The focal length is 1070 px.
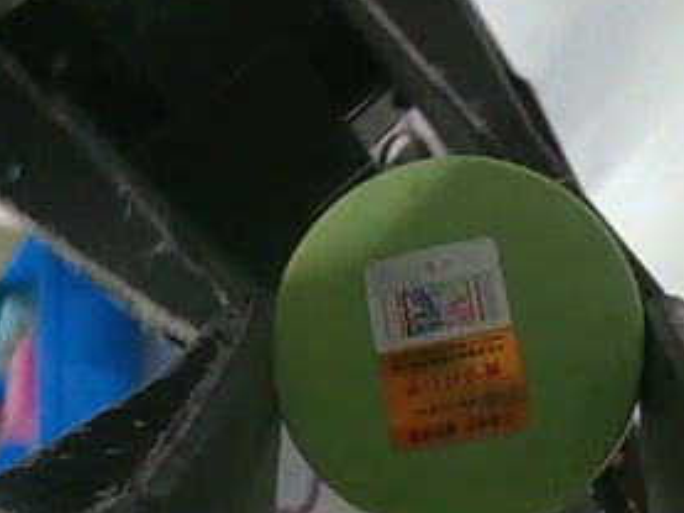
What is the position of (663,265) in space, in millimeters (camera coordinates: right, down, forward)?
(150, 4, 480)

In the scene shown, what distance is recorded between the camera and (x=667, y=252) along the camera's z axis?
1.576 ft

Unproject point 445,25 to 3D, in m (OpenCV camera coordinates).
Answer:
(0.019, -0.041, 0.185)

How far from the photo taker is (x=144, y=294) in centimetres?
19.0

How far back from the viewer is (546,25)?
608mm

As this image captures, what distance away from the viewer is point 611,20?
0.561m

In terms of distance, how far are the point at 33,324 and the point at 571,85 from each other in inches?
22.07

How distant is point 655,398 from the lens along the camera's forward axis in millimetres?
121

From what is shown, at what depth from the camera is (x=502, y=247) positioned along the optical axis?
132 millimetres

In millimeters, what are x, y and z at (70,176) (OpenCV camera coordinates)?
(-45, -14, 186)

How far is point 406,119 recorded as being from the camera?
9.41 inches

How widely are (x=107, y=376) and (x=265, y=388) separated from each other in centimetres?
79.4

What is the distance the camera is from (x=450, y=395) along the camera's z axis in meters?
0.102

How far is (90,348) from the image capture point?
0.907m
